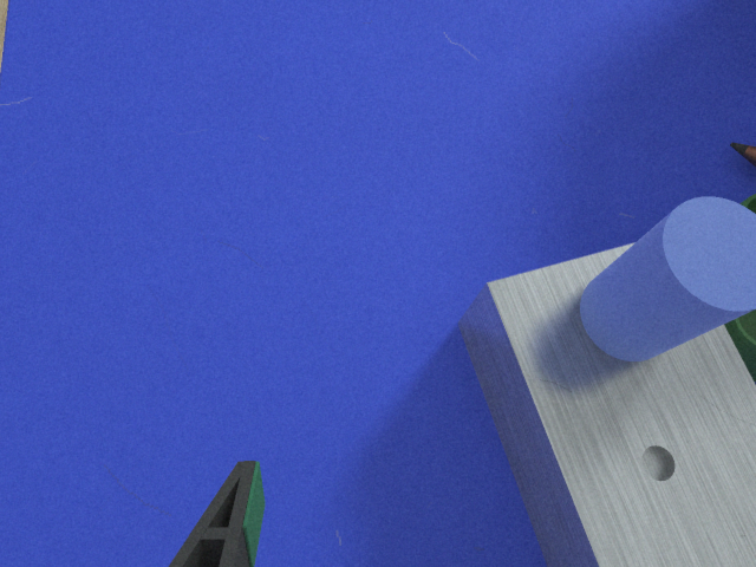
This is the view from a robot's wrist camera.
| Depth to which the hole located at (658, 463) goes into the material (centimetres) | 0.4 |
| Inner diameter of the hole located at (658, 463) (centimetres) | 1.1 |
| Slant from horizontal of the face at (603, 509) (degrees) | 0 |
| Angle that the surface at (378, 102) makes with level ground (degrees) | 0 |
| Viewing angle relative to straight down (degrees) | 22 |
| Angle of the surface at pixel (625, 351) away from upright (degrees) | 0 |
